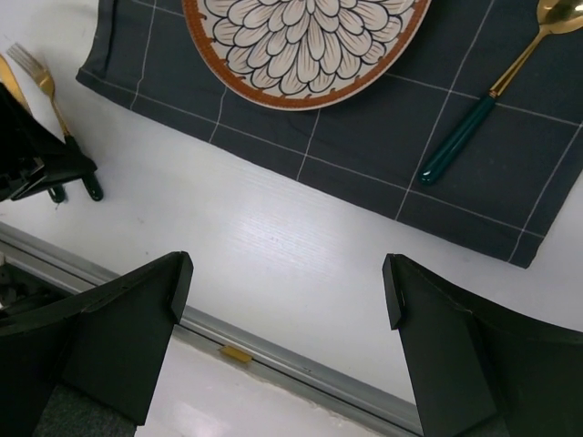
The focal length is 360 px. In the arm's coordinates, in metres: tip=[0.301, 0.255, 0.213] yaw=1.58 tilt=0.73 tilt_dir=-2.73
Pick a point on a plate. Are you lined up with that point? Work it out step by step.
Plate: at (290, 55)
Spot straight below the gripper: (364, 194)
Gap right in the picture ≈ -0.067 m
Gap up in the picture ≈ 0.123 m
Picture right, in the arm's axes = (cos(yaw), sin(yaw)) = (cos(1.58), sin(1.58)) = (-0.009, 1.000)
Picture up, in the arm's axes = (-sin(yaw), cos(yaw)) = (-1.000, -0.009)
Move = gap right × picture right + gap up × picture up = -0.067 × (-0.009, 1.000) + 0.123 × (-1.000, -0.009) = (-0.122, -0.068) m
New position = tip + move = (0.301, 0.255) + (-0.122, -0.068) = (0.179, 0.187) m
Distance to move = √((-0.122)² + (-0.068)²) = 0.140 m
Lined up (within 0.02 m)? 0.140 ≥ 0.02, so no
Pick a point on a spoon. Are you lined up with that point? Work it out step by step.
Spoon: at (559, 15)
Spot straight below the gripper: (364, 194)
Gap right in the picture ≈ 0.133 m
Gap up in the picture ≈ 0.136 m
Picture right, in the arm's axes = (cos(yaw), sin(yaw)) = (cos(1.58), sin(1.58)) = (-0.009, 1.000)
Picture up, in the arm's axes = (-sin(yaw), cos(yaw)) = (-1.000, -0.009)
Move = gap right × picture right + gap up × picture up = 0.133 × (-0.009, 1.000) + 0.136 × (-1.000, -0.009) = (-0.137, 0.132) m
New position = tip + move = (0.301, 0.255) + (-0.137, 0.132) = (0.164, 0.387) m
Distance to move = √((-0.137)² + 0.132²) = 0.190 m
Lined up (within 0.02 m)? 0.190 ≥ 0.02, so no
